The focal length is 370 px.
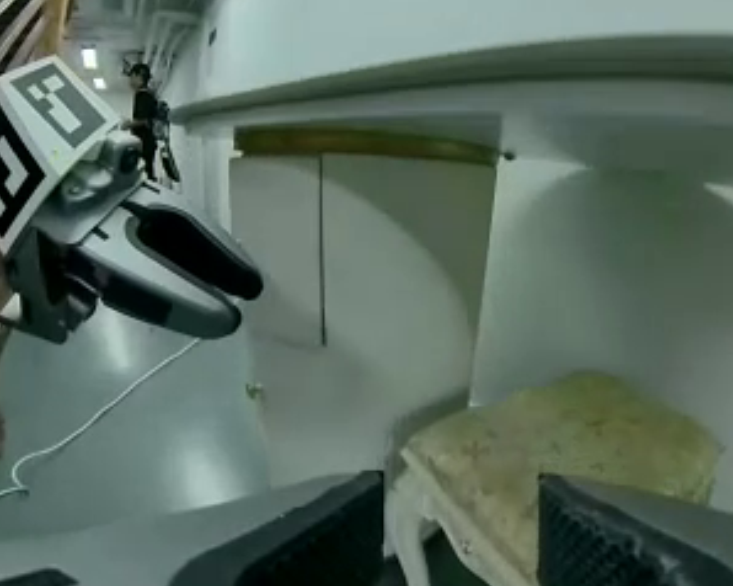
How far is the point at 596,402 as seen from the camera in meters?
0.416

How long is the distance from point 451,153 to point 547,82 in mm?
293

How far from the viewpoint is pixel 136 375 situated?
1215mm

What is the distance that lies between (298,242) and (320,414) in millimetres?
248

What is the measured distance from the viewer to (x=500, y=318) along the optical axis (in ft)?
2.610

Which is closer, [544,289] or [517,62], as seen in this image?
[517,62]

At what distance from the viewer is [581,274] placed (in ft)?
1.983

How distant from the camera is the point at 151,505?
0.760 metres

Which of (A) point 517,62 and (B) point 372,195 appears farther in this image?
(B) point 372,195

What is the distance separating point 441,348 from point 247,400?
0.812 meters

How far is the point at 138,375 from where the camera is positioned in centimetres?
121.4

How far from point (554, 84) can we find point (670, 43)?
0.169ft

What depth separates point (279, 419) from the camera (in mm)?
562

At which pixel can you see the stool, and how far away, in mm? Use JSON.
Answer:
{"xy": [579, 434], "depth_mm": 362}

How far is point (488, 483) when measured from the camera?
1.057ft

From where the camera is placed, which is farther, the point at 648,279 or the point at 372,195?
the point at 648,279

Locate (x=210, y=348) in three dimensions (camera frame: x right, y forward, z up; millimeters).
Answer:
(-590, 1408, -204)

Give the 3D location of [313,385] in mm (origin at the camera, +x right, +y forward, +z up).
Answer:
(-73, 506, -124)
